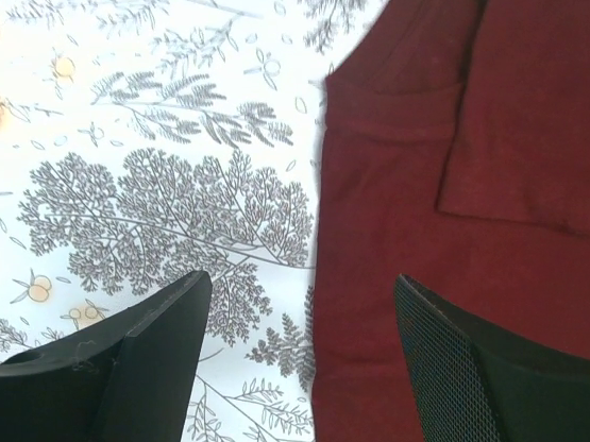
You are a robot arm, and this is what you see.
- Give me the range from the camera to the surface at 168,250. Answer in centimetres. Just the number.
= 22.6
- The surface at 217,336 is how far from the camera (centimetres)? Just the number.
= 23.1
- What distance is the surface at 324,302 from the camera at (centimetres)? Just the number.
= 22.9
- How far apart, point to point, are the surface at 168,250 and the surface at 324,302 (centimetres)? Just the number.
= 9.0
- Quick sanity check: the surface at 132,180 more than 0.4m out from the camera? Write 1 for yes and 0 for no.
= 0
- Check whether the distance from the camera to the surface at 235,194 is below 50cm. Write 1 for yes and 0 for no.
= 1
